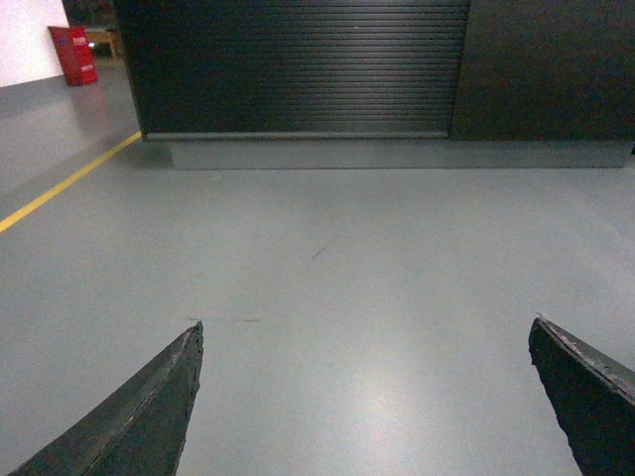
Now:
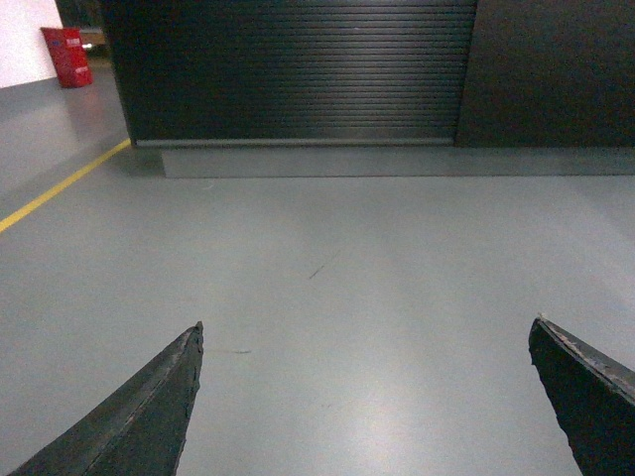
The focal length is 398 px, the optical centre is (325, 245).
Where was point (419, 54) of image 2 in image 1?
[415, 51]
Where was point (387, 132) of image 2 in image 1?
[385, 126]
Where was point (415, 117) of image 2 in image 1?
[412, 112]
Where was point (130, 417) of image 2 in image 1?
on the gripper
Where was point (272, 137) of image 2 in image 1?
[275, 131]
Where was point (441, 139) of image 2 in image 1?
[436, 133]
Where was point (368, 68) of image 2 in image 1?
[367, 65]
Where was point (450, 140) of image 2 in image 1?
[445, 133]
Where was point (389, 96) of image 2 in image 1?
[387, 92]
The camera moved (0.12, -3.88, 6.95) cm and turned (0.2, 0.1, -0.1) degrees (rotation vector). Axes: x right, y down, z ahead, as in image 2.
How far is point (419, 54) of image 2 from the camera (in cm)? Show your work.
In image 1: (415, 51)
Lens distortion: small
Corrected for the turn = (415, 51) rotated by (-0.2, -0.1, 0.1) degrees = (414, 53)
Disparity in x = 414 - 419 = -5 px, too small to triangulate
Depth: about 142.1 cm
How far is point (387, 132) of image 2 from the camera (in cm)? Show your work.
In image 1: (385, 126)
Lens distortion: small
Corrected for the turn = (385, 126) rotated by (-0.2, -0.1, 0.1) degrees = (384, 128)
Disparity in y = 128 - 132 = -4 px, too small to triangulate
Depth: about 155.8 cm
